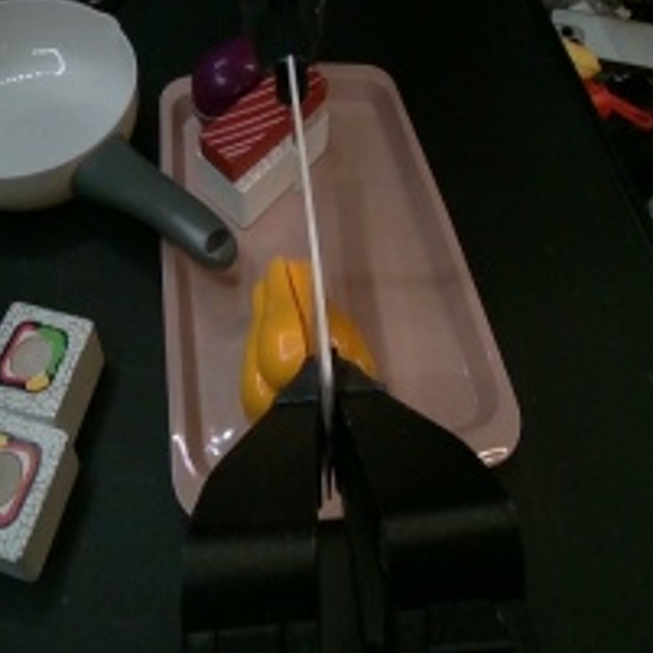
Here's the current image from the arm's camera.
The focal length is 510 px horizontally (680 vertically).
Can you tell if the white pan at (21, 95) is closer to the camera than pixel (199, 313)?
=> nope
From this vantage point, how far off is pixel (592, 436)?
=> about 24.4 centimeters
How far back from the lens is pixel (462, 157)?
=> about 32.9 centimeters
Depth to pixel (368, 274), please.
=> about 27.5 centimeters
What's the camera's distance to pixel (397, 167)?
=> about 31.3 centimeters
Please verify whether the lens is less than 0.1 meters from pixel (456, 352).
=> nope
